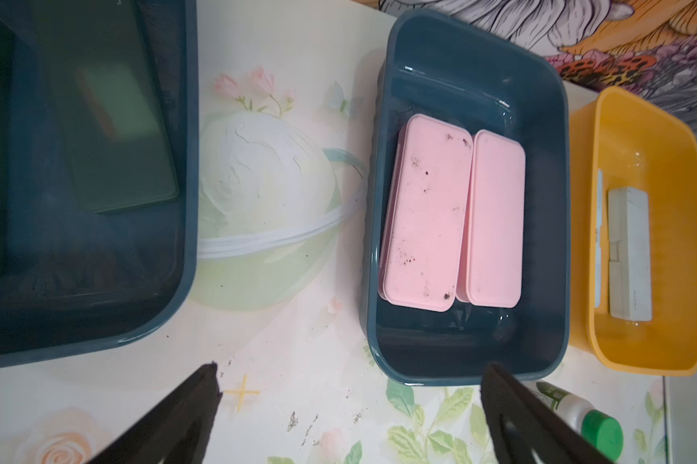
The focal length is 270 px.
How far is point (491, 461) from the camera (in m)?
0.342
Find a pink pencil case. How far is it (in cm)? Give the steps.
Location: (430, 181)
Endpoints: (413, 307), (437, 120)
Apparent span = √((437 - 413)² + (307 - 120)²) = 189 px
Real span ≈ 20.3 cm
Distance from the camera = focal length × real span / apparent span = 270 × 20.3 / 189 = 29.0 cm
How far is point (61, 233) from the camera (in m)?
0.228
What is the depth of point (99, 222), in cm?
23.6
